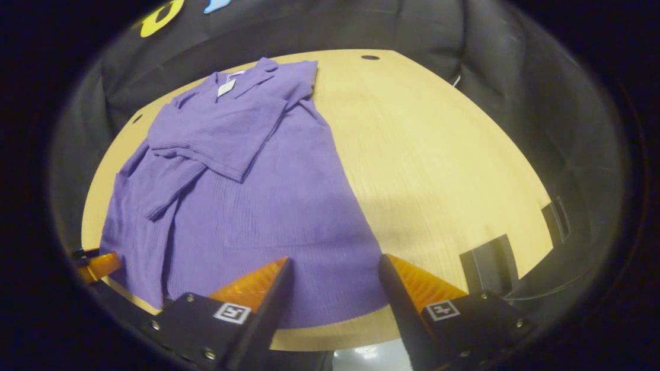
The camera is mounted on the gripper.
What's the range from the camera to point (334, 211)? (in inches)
Approximately 6.3 in

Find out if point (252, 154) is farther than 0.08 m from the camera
Yes

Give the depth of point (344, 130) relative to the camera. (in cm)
Approximately 22.7 cm

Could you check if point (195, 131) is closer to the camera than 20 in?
Yes

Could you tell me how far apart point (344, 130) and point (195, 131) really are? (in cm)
Approximately 19.6 cm

